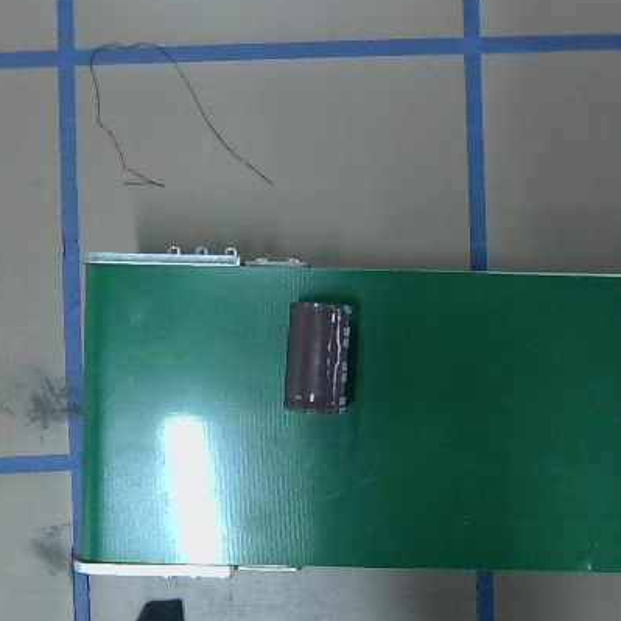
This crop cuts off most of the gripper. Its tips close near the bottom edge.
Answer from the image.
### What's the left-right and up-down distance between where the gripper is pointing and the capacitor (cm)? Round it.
left: 2 cm, then up: 5 cm

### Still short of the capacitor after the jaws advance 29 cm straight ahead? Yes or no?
no

